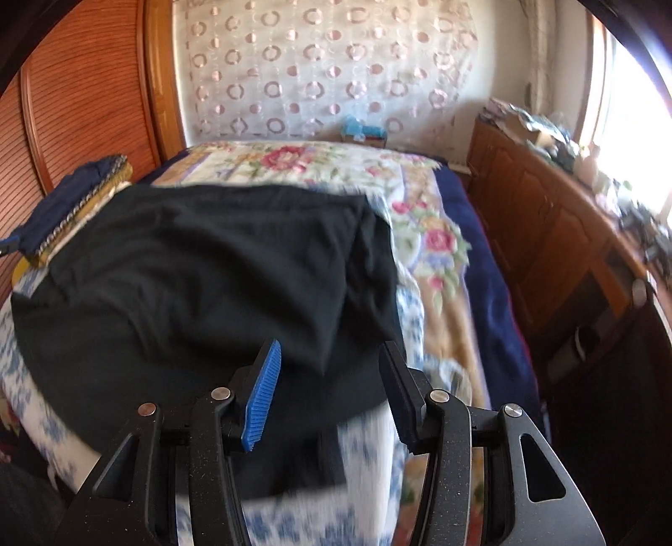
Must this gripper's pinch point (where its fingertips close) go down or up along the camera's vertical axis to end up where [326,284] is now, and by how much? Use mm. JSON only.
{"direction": "up", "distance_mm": 32}

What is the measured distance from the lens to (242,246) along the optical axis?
9.25 inches

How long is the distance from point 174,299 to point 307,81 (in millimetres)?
1994

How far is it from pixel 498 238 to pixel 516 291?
39.5cm

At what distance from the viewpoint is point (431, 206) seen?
34.06 inches

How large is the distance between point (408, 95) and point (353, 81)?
0.418m

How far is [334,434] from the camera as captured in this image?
14.0 centimetres

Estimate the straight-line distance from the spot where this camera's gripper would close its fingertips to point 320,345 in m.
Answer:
0.047

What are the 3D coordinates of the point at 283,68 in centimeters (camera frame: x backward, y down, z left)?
(-144.6, -157.2, 34.0)

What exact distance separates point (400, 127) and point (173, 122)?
6.255ft

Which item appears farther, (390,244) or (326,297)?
(390,244)

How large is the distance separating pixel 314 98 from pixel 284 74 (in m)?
0.317

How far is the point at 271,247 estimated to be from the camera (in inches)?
9.74

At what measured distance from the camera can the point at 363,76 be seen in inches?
57.47

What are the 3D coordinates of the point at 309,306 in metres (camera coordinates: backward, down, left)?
(-0.197, 0.021, 0.015)

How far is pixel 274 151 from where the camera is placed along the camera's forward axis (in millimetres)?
1179

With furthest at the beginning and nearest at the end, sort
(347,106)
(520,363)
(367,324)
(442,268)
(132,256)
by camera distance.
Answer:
(347,106), (442,268), (520,363), (132,256), (367,324)

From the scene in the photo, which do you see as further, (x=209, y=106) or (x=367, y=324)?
(x=209, y=106)

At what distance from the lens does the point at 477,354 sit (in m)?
0.449

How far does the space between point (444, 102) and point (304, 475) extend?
213.5 cm

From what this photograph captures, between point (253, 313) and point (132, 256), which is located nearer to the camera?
point (253, 313)

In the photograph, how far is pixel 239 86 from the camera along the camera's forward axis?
1.555 metres

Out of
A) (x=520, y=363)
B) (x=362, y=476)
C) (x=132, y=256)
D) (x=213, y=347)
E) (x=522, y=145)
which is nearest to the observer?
(x=362, y=476)

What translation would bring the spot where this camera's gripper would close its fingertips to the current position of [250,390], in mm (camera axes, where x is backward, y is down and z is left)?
(51, 1, 27)

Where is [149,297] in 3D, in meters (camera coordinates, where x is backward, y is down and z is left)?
(-0.208, 0.018, 0.174)

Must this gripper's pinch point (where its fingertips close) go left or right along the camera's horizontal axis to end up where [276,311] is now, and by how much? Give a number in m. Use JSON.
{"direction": "left", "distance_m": 0.041}

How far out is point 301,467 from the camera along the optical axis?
0.418 feet
